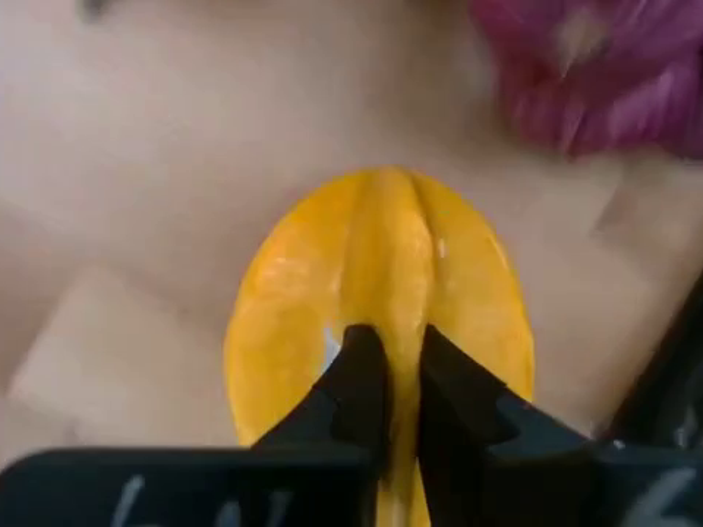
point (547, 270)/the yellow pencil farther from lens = no yellow pencil in this image
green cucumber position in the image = can't see any green cucumber
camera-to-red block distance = red block not visible
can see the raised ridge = yes
